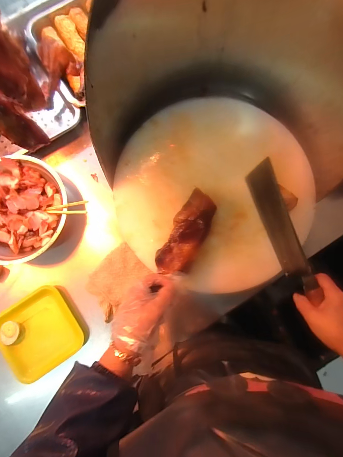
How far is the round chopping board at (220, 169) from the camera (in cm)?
51.2
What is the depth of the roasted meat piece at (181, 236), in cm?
47.4
